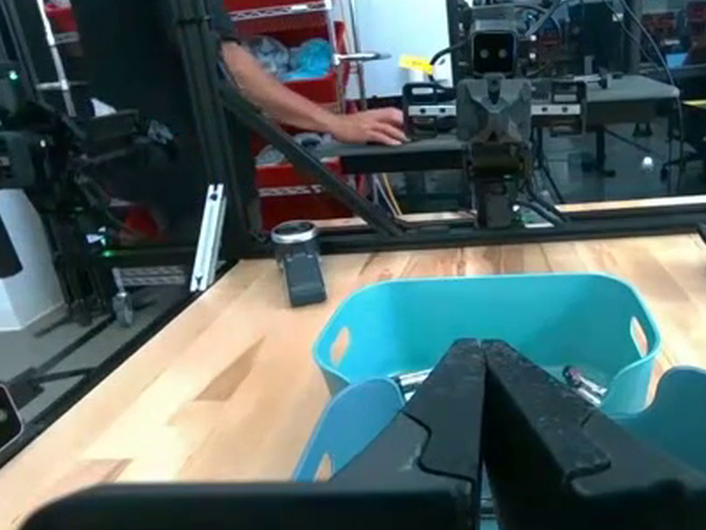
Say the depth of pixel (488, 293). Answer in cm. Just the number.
42.5
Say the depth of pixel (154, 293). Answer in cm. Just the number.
75.5
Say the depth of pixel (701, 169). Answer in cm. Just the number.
293.9
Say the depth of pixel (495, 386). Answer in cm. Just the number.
8.3
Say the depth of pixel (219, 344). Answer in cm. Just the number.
57.1
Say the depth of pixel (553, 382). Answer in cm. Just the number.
8.0
